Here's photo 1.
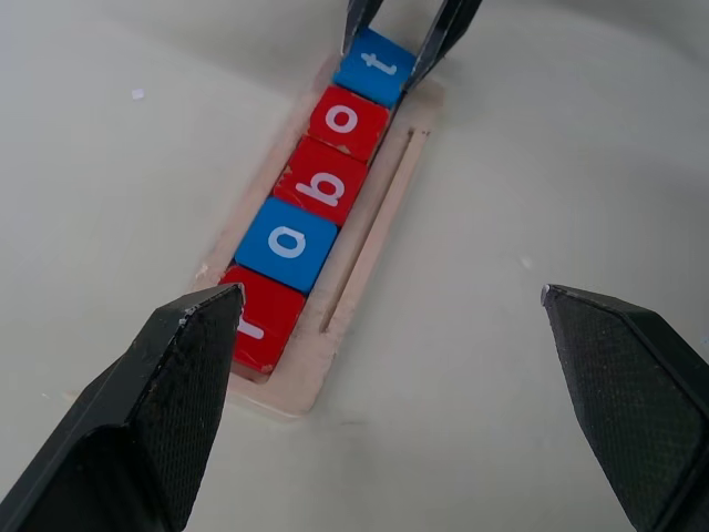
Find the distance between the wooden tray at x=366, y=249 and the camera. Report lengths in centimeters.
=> 17.8 cm
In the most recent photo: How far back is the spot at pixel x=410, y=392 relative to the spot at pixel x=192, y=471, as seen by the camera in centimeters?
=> 9.1 cm
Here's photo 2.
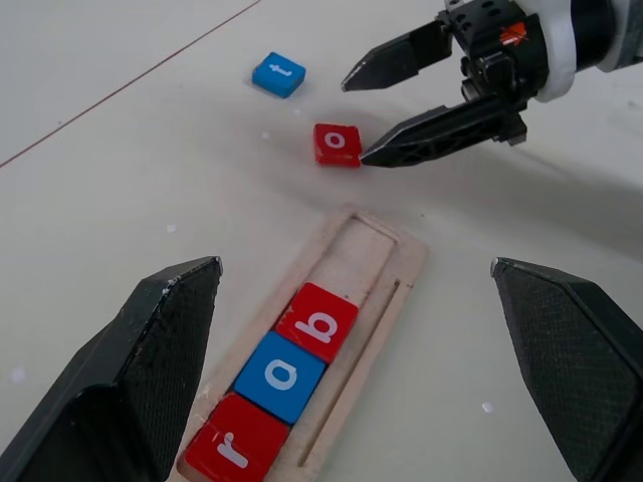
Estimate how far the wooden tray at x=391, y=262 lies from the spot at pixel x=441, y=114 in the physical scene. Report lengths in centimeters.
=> 8.3 cm
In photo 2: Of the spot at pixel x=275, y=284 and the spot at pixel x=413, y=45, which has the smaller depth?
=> the spot at pixel x=275, y=284
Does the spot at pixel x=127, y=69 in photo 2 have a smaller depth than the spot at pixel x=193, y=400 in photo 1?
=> no
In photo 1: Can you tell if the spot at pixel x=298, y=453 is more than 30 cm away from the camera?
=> no
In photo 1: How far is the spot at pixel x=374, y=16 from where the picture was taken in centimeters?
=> 23.0 cm
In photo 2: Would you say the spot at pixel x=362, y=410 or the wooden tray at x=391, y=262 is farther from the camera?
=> the wooden tray at x=391, y=262
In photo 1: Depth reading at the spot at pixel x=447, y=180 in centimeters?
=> 19.9 cm
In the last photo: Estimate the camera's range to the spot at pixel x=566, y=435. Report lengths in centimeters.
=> 7.3 cm
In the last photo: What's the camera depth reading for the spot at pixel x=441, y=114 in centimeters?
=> 19.9 cm
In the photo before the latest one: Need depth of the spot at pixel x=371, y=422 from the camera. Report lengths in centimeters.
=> 15.8 cm
